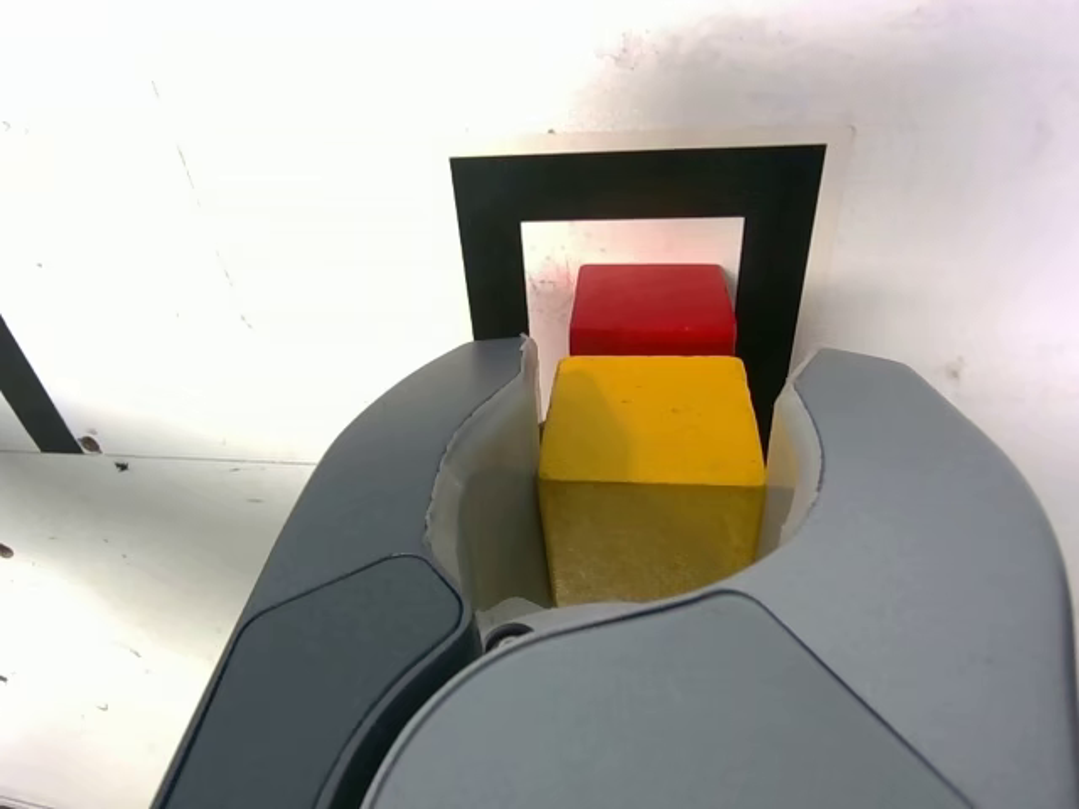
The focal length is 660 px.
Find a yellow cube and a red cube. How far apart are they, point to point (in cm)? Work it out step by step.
Yellow cube: at (646, 474), depth: about 11.2 cm
Red cube: at (654, 309), depth: about 16.5 cm
Offset in the image plane: about 3.8 cm
Depth offset = 16.5 - 11.2 = 5.3 cm
Straight-line distance = sqrt(offset in the image plane^2 + depth offset^2) = sqrt(3.8^2 + 5.3^2) = 6.5 cm
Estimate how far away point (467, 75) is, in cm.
16.6
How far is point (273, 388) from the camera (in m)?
0.232
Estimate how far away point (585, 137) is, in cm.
17.1
